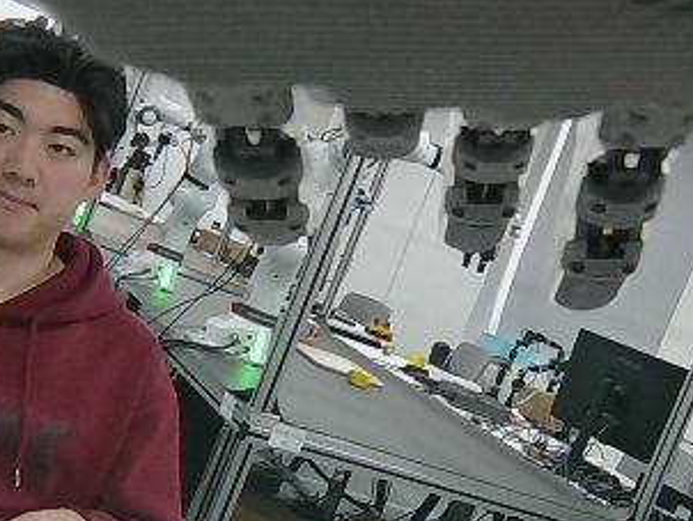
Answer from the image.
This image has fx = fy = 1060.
Question: Give me the range from the camera to the point at (67, 462). Tell me briefly.
Answer: 1.29 m.

Question: How far off is the point at (448, 19) from whoever took this picture? Tell me briefly.
Answer: Roughly 0.10 m.

Question: In this picture, how far from the camera is the point at (90, 503)? Tell me briefly.
Answer: The depth is 1.32 m.

Question: Estimate how far from the lens the point at (618, 253) is. Tell me briefly.
Answer: Its depth is about 0.22 m.

Question: What's the depth to the point at (21, 372)? Tell me briefly.
Answer: The depth is 1.27 m.

Question: What distance is the point at (19, 196) from the camera at? Tell me briefly.
Answer: The point at (19, 196) sits about 1.27 m away.

